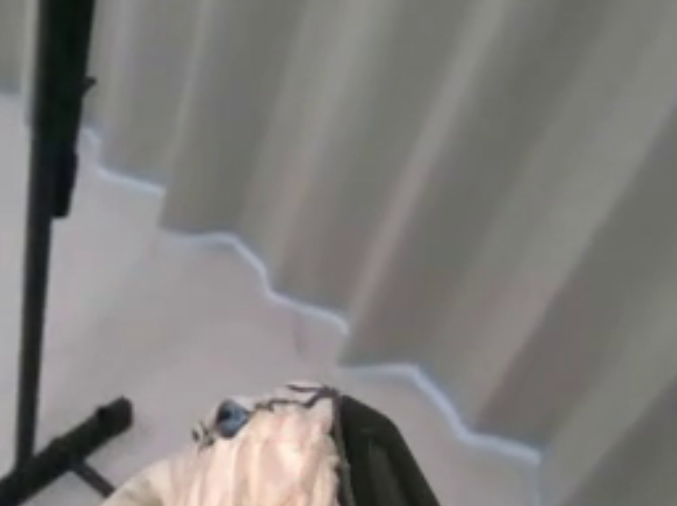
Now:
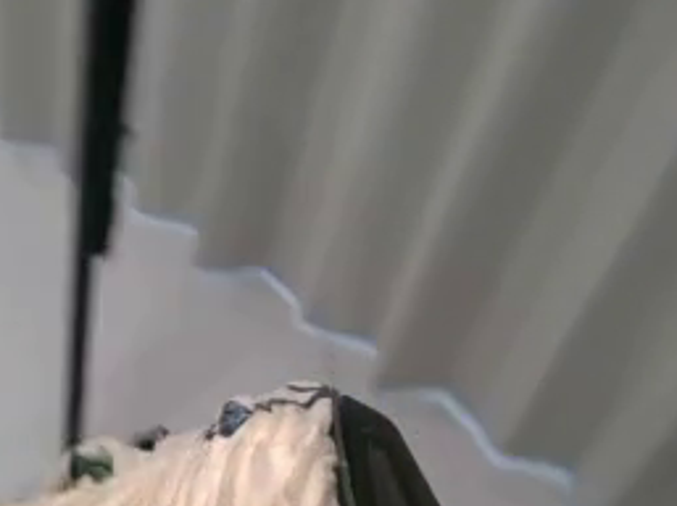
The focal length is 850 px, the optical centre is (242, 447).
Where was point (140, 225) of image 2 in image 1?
[106, 182]
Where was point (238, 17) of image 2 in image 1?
out of view
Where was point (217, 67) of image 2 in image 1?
[189, 16]
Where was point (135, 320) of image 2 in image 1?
[97, 282]
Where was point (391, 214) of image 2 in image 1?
[366, 180]
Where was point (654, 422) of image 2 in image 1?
[627, 405]
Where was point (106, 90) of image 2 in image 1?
[65, 32]
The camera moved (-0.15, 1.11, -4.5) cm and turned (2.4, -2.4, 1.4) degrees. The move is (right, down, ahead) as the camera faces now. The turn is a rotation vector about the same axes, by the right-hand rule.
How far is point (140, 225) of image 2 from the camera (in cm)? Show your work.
Match in image 1: (106, 182)
Lens distortion: small
With the camera's turn undone = (106, 182) rotated by (-2.4, 2.4, -1.4) degrees = (138, 225)
Disparity in x = 138 − 140 = -2 px, too small to triangulate
Depth ≈ 164.5 cm
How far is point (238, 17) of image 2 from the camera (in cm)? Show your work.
Match in image 1: out of view, so can't triangulate
Depth ≈ 131.3 cm
